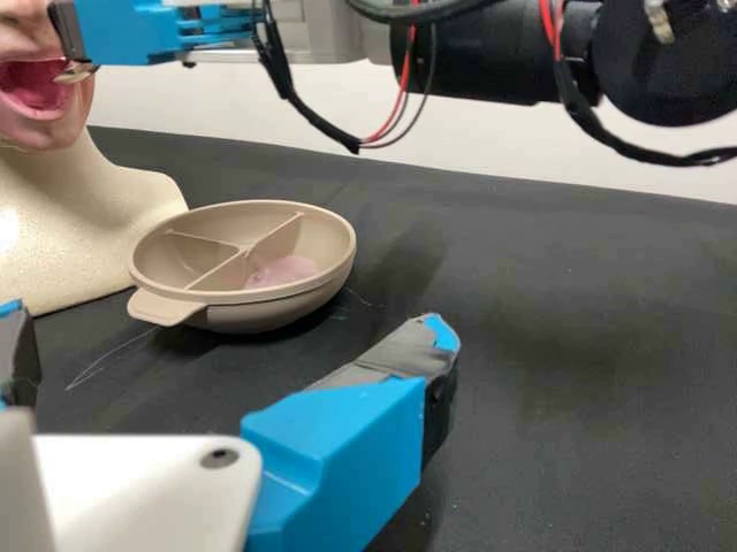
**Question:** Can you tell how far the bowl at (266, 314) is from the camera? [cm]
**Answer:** 34.0 centimetres

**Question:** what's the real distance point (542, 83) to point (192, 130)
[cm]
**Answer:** 64.1 centimetres

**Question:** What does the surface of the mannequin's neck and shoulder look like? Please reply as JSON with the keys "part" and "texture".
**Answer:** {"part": "mannequin neck and shoulder", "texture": "finely speckled"}

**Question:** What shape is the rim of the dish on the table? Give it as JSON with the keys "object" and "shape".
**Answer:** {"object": "dish rim", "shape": "round"}

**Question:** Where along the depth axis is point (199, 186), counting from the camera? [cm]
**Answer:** 61.0 centimetres

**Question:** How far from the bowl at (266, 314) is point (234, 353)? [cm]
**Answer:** 4.3 centimetres

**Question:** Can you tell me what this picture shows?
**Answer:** A robot setup with blue gripper parts around a black-covered table, where a divided beige bowl sits beside a mannequin head with its mouth open and a utensil held at it.

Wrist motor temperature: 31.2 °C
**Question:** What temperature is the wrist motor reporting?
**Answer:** 31.2 °C

